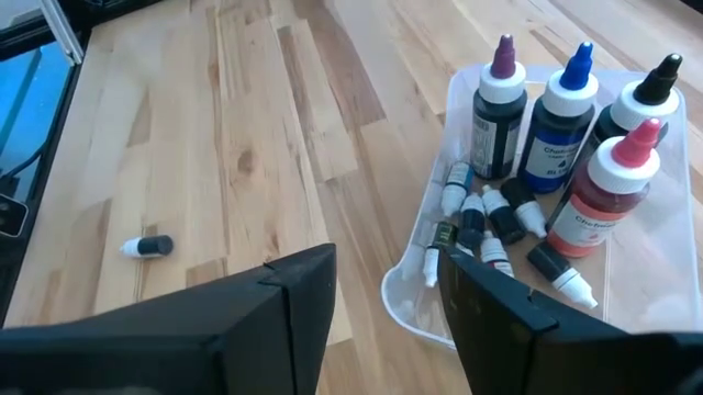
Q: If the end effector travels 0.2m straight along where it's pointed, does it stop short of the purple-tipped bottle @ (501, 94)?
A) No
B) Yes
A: A
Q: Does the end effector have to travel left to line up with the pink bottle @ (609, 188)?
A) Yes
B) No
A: B
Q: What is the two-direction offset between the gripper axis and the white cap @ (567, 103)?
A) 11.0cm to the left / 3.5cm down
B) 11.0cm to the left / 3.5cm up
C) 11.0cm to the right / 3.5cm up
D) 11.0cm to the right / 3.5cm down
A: C
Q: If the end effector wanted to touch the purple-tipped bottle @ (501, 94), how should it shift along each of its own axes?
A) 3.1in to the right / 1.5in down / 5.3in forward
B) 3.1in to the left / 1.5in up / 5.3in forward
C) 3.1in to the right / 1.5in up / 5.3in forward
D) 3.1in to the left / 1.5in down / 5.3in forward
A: C
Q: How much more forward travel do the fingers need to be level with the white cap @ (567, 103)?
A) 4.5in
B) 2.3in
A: A
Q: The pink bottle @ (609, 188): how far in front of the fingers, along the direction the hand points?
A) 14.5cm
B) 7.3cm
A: B
